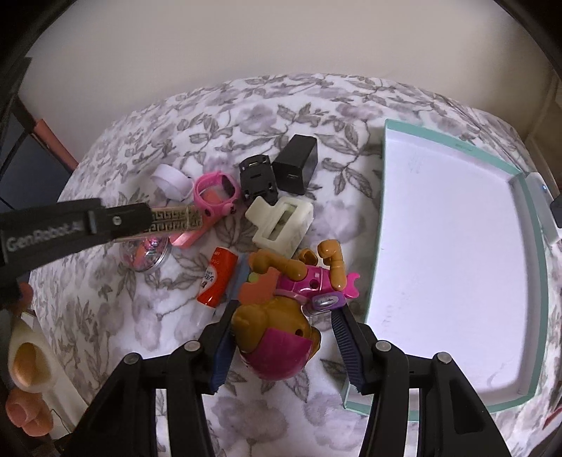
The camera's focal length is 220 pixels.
farther from camera: the spot at column 283, row 322 or the spot at column 270, row 423? The spot at column 270, row 423.
farther from camera: the spot at column 409, row 178 or the spot at column 379, row 238? The spot at column 409, row 178.
farther from camera: the spot at column 352, row 271 or the spot at column 261, row 67? The spot at column 261, row 67.
What's the camera depth reading for the spot at column 290, row 178 (cm)? 19.8 cm.
Estimate the real-world distance between the spot at column 352, row 271 and the spot at column 261, row 67. Answer in cm. 45.8 cm.
How much is the distance from the spot at column 379, row 238 to the spot at column 283, row 322 (cm)? 10.2 cm.
